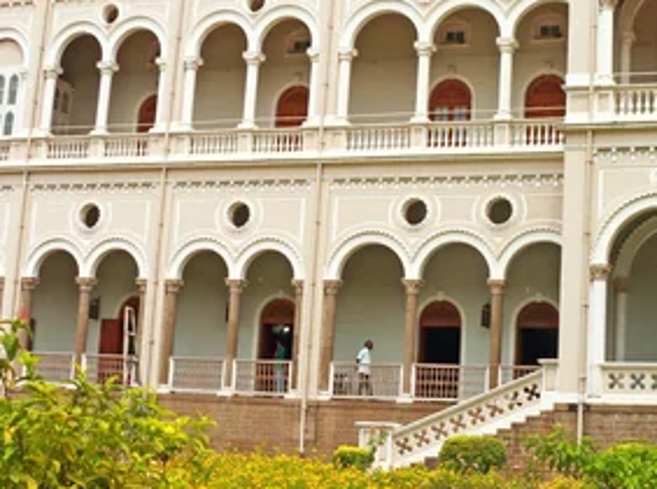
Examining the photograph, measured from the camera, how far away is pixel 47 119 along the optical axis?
106ft

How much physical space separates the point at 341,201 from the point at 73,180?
6782 millimetres

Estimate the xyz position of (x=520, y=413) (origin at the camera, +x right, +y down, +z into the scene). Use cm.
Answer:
(333, 291, 2346)

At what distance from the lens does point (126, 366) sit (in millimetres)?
29670

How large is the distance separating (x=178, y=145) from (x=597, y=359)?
11605 millimetres

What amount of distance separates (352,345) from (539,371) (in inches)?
281

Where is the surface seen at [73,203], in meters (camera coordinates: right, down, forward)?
(-5.87, -0.96, 31.48)

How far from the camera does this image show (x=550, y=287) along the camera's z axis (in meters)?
28.1

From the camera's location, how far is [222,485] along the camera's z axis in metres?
14.7

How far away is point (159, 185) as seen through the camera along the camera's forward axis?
30573 millimetres

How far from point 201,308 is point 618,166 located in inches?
460

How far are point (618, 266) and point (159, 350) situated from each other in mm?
10269

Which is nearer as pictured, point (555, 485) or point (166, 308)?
point (555, 485)

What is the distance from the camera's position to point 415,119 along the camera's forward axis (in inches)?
1109

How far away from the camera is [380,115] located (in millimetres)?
30550

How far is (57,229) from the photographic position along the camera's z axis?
3162 cm

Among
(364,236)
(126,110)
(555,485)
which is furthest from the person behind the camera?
(126,110)

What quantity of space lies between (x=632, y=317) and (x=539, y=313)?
6.82 feet

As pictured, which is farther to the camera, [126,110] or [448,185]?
[126,110]

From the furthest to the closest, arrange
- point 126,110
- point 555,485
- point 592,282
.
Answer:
point 126,110 → point 592,282 → point 555,485

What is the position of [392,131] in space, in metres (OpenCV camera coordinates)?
(1.36, -2.39, 28.48)

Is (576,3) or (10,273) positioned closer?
(576,3)

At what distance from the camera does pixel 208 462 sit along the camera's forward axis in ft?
23.8
